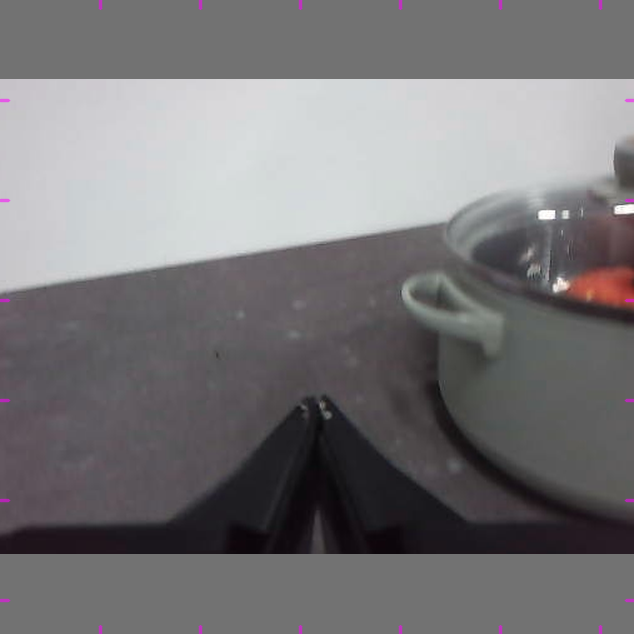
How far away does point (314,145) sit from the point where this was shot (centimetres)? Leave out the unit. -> 77.5
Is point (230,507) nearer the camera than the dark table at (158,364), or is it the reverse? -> point (230,507)
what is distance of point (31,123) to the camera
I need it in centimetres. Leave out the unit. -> 68.2
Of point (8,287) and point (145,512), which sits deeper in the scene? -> point (8,287)
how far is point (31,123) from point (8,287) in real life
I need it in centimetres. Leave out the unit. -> 21.7
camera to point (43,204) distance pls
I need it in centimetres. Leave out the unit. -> 72.1
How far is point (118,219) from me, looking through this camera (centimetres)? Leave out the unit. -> 75.1
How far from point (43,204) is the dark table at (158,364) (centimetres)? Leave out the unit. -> 32.8
